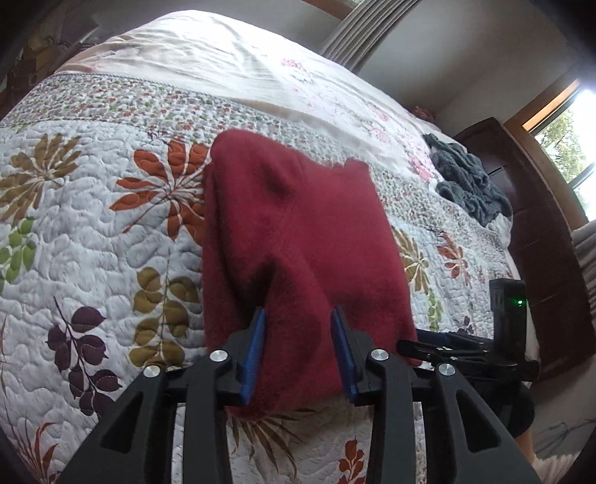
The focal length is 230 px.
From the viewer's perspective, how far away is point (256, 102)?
37.1 centimetres

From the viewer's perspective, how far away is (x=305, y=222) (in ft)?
0.684

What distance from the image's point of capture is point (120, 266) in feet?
0.471

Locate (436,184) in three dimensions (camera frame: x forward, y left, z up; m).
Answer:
(0.689, -0.499, 0.250)

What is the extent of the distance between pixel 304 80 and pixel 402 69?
133.0 centimetres

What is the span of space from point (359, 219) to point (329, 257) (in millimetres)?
79

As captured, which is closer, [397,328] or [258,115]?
[397,328]

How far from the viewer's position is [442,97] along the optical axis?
1430 millimetres

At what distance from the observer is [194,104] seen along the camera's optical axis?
0.293 metres

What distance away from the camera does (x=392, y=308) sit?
8.56 inches

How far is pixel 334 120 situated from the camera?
521mm

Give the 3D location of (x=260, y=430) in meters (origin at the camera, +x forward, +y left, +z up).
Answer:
(0.144, 0.031, -0.146)

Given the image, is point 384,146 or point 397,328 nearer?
point 397,328

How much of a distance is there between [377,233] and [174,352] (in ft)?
0.786

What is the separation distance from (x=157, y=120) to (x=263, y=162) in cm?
19.0

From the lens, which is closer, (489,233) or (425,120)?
(489,233)

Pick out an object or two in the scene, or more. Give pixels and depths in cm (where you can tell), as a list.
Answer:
- dark red knit sweater (298, 223): 20.3 cm
- crumpled grey blanket (469, 186): 80.1 cm
- floral quilt (93, 223)
- cream sheet (224, 56)

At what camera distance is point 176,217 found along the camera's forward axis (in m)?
0.195
